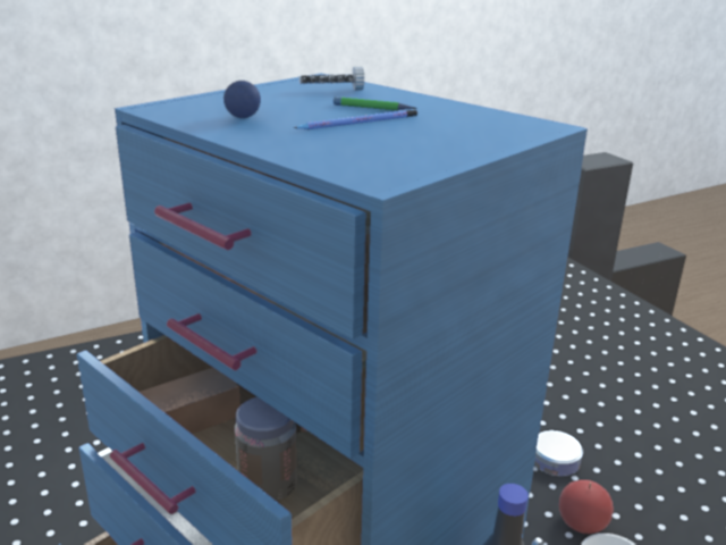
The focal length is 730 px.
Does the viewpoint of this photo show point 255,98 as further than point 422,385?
Yes

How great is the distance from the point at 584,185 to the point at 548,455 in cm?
101.3

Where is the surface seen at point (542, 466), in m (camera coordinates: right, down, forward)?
(0.306, 0.330, 1.249)

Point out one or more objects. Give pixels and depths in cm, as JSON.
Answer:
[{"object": "bolt", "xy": [352, 78], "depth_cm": 91.1}, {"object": "pen", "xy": [371, 103], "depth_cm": 82.5}, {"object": "ball", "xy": [242, 99], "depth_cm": 75.3}]

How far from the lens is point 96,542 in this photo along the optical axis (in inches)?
37.54

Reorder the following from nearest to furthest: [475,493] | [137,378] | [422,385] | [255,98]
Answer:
[422,385] → [255,98] → [475,493] → [137,378]

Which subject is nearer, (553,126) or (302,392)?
(302,392)

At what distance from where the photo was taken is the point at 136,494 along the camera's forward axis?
32.52 inches

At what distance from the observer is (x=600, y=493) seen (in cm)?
111.2

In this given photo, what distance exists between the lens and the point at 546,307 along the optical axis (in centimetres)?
83.4

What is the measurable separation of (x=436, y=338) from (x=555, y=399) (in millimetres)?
852

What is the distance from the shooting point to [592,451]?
1310mm

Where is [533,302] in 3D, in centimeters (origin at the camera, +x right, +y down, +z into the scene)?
(18.8, 3.3, 80.7)

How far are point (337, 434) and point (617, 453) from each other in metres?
0.808

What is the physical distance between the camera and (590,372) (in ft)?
5.047

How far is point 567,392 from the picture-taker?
1473 mm

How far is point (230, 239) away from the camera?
65.1 centimetres

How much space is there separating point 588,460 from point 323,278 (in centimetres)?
85.7
